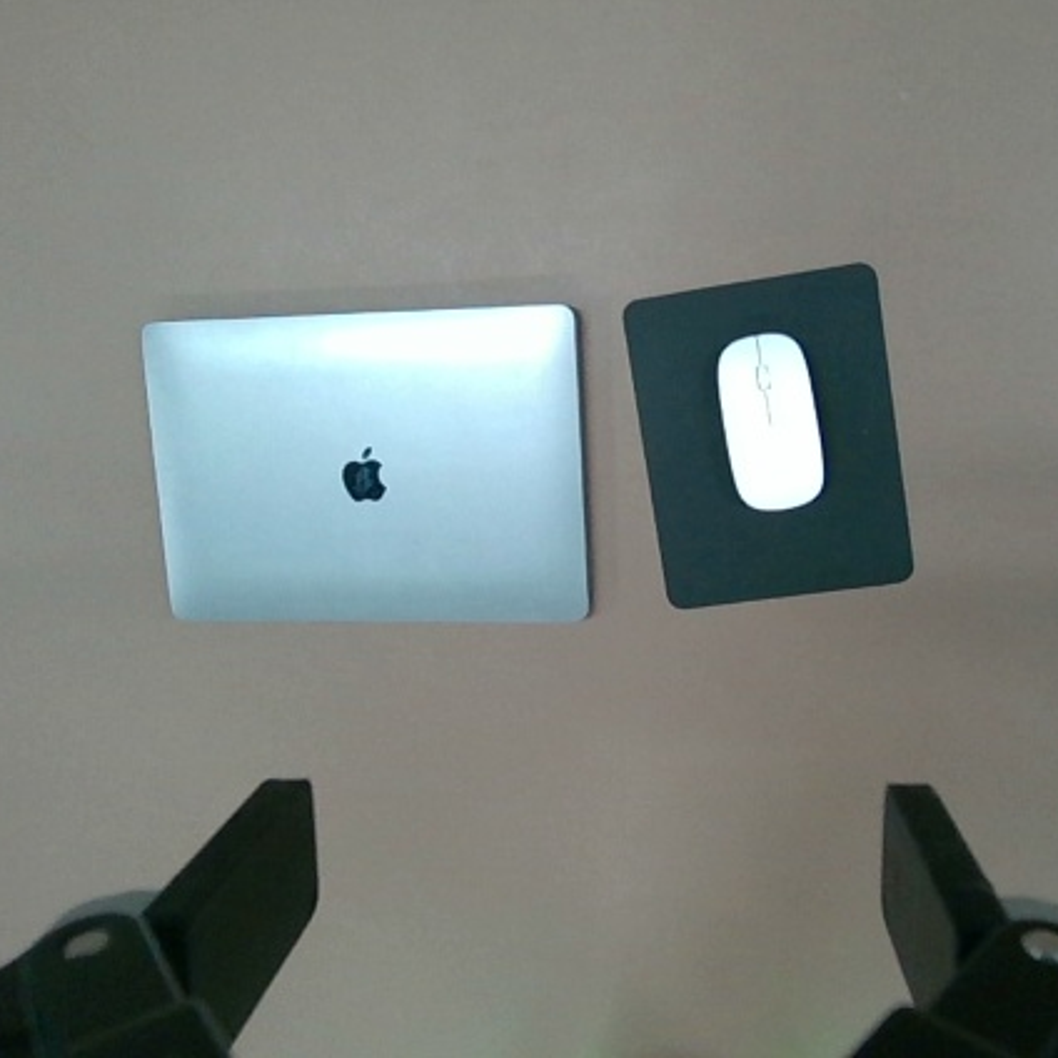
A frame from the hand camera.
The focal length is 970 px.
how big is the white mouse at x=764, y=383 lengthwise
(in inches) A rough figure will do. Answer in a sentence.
In real life, the white mouse at x=764, y=383 is about 4 inches long.
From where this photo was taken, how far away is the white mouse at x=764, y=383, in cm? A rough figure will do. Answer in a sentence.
From the lens, the white mouse at x=764, y=383 is about 61 centimetres away.
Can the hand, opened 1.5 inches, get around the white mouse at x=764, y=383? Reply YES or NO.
NO
